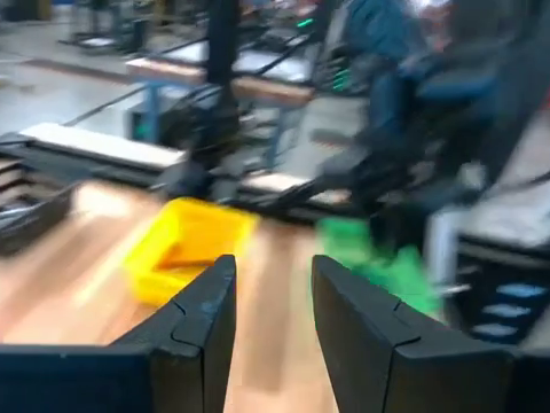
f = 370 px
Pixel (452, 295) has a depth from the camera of 62 centimeters.
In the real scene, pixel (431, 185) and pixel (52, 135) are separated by 68 centimeters, point to point.
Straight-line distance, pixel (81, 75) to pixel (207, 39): 479 centimeters.
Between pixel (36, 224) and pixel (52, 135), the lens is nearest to pixel (36, 224).
